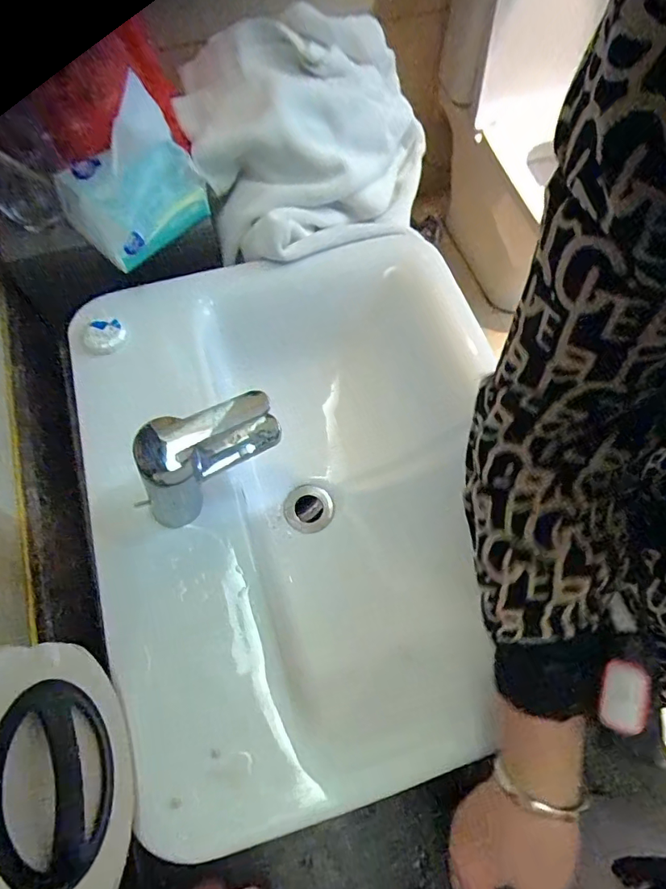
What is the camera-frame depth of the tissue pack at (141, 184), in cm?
49.5
